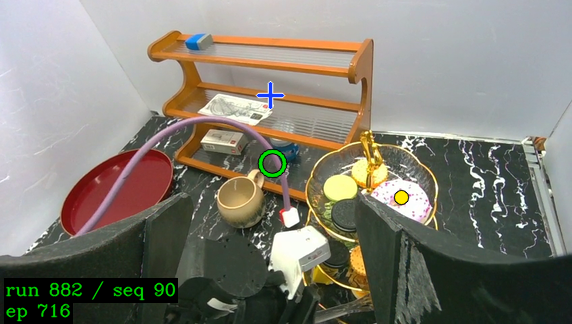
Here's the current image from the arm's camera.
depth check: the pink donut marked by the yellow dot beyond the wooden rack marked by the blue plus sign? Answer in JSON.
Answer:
{"answer": false}
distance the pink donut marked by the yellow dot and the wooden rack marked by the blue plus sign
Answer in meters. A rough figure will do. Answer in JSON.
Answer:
{"answer_m": 0.46}
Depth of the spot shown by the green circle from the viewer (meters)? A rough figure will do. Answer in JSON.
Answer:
{"answer_m": 0.78}
